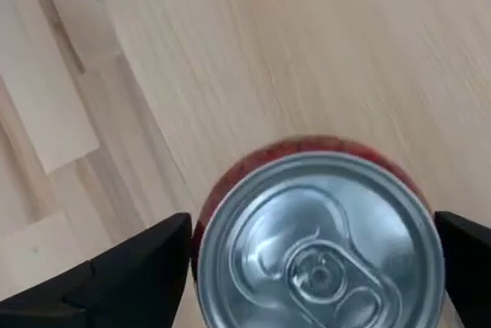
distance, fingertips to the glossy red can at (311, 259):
2.9cm
